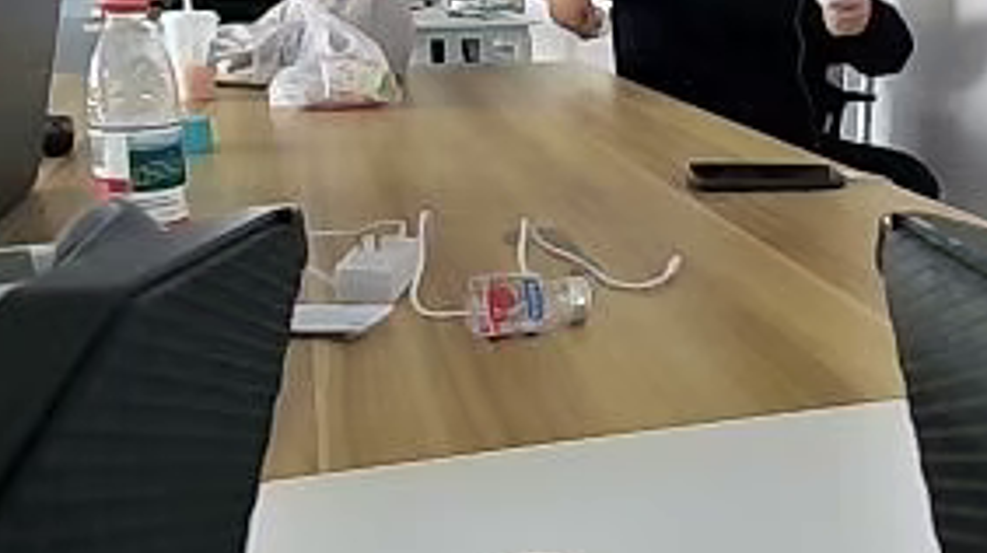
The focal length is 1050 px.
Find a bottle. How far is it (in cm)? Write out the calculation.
Pixel: (134, 110)
Edge pixels: (90, 106), (177, 100)
Span in pixels = sqrt((177 - 90)**2 + (106 - 100)**2) = 87 px
Actual span ~ 5.7 cm
Distance = focal length * actual span / span in pixels = 1050 * 5.7 / 87 = 68.8 cm
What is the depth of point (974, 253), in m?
0.08
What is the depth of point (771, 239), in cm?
87.2
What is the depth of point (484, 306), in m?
0.68
